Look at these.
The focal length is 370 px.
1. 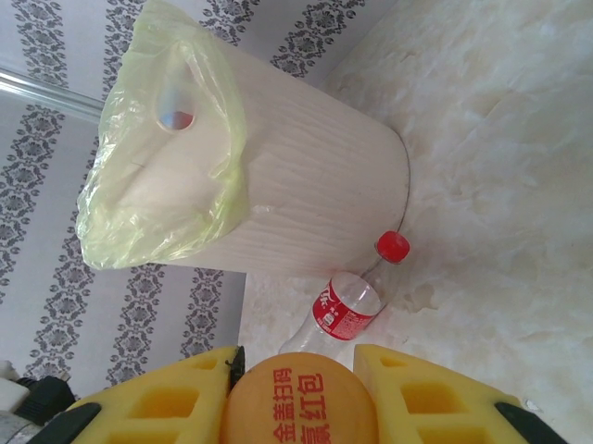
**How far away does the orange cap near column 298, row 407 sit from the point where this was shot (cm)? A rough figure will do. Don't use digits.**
Seven centimetres.

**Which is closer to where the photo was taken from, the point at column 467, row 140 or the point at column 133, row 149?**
The point at column 133, row 149.

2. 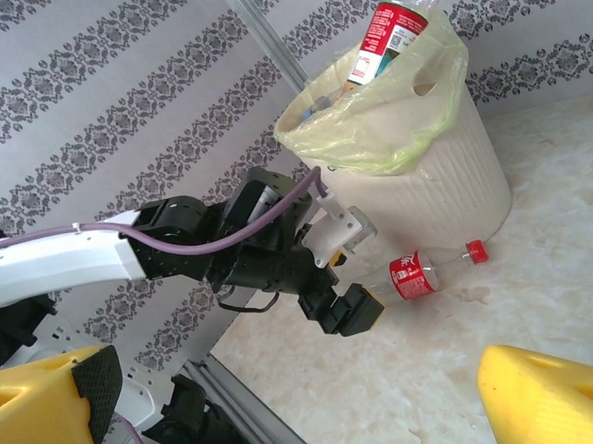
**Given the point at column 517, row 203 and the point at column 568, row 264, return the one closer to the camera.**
The point at column 568, row 264.

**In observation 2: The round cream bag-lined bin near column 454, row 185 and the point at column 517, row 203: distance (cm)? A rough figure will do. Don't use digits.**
Fifteen centimetres.

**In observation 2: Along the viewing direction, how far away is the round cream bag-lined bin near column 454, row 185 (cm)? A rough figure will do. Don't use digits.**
Forty-seven centimetres.

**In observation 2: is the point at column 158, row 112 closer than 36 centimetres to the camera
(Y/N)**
N.

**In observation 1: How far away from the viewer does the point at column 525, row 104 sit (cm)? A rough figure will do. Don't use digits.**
Thirty centimetres.

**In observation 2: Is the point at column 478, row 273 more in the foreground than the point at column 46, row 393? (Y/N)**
N.

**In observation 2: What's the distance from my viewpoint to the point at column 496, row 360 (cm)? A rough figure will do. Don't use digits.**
Nine centimetres.

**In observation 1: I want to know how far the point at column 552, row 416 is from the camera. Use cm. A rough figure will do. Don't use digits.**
Twenty-four centimetres.

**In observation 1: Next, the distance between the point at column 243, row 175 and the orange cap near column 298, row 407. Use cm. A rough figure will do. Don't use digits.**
Twenty-five centimetres.

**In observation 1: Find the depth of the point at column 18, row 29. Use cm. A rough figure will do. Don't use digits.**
Sixty-three centimetres.

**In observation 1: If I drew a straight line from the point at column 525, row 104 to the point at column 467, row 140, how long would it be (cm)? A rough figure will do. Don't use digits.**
Six centimetres.

